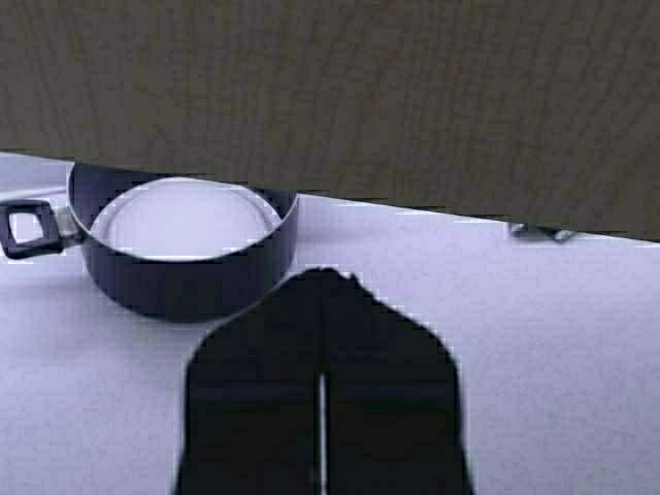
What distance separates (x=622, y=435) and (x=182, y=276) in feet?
1.41

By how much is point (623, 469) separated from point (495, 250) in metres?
0.27

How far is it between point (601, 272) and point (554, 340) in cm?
12.3

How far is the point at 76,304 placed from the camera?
2.249 ft

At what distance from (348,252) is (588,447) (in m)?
0.31

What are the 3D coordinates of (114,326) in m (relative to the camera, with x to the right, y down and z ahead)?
(-0.213, 0.059, 0.671)

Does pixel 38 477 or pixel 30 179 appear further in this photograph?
pixel 30 179

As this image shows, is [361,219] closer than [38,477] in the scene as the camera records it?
No

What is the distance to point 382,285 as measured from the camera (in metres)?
0.73

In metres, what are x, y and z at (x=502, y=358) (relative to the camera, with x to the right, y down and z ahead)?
(0.169, 0.091, 0.678)

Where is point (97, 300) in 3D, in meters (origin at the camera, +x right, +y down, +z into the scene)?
(-0.237, 0.034, 0.691)

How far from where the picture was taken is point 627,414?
0.64m

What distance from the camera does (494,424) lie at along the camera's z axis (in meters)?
0.63

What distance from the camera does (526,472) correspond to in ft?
1.96

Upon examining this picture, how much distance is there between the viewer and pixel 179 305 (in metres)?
0.65

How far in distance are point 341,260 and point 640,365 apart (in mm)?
324

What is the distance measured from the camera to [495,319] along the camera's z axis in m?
0.71

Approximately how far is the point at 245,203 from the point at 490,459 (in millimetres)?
394

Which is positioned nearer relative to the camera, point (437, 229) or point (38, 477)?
point (38, 477)

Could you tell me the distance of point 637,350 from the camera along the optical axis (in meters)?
0.70

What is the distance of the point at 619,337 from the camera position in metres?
0.70
